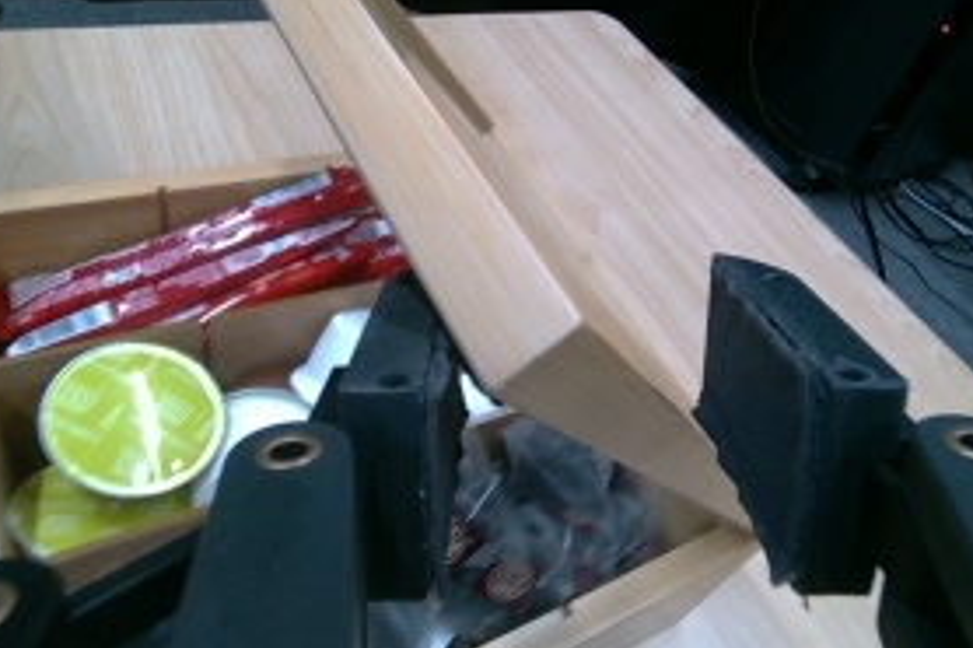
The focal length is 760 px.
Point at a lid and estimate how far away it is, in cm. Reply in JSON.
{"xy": [131, 425], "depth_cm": 23.6}
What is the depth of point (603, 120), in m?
0.563
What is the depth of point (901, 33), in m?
1.474
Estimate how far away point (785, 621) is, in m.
0.325
